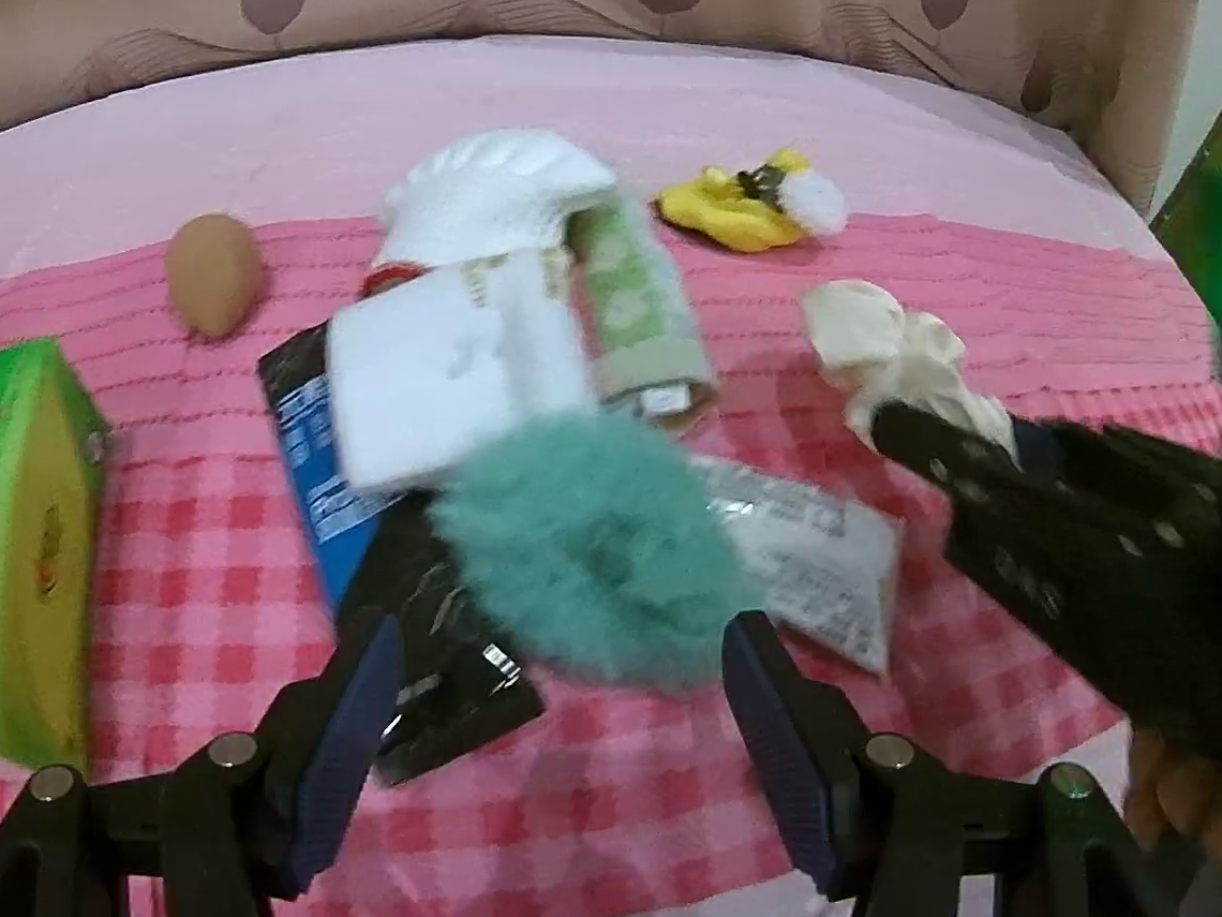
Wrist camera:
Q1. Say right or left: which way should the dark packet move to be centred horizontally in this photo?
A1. Right

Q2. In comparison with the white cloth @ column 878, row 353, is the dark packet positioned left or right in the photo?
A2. Left

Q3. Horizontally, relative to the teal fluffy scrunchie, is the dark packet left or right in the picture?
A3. Left

